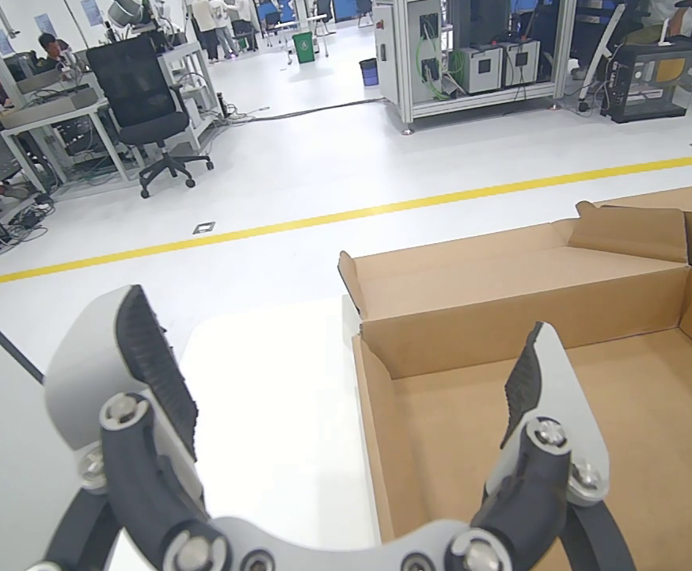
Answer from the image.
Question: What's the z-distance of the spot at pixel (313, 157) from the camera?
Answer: 9.6 feet.

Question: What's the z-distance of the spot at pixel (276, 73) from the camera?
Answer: 17.5 feet.

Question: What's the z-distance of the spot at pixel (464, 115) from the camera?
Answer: 10.2 feet.

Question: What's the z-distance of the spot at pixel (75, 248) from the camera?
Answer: 8.1 feet.

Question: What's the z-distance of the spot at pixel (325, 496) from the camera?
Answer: 1.0 feet.

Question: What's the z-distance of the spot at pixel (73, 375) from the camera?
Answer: 0.3 feet.

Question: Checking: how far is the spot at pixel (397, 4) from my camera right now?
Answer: 8.4 feet.

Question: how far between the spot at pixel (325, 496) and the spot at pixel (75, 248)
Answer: 9.4 feet.

